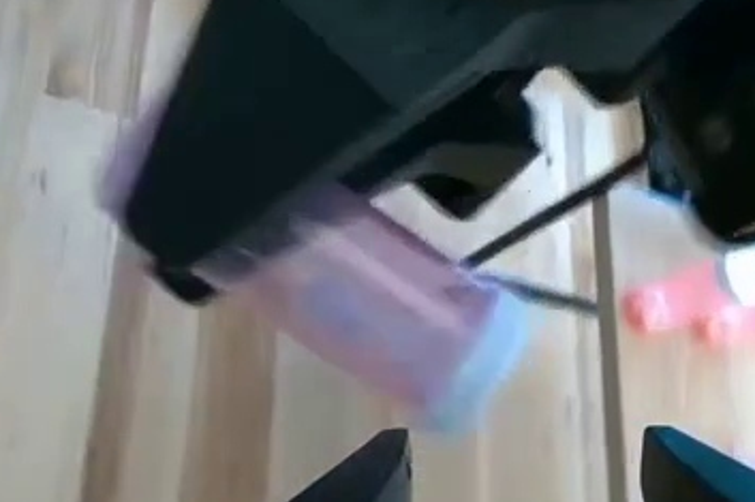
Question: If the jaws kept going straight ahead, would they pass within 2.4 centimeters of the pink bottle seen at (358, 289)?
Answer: No

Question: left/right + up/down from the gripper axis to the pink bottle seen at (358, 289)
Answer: Left 3.0 centimeters and up 2.2 centimeters

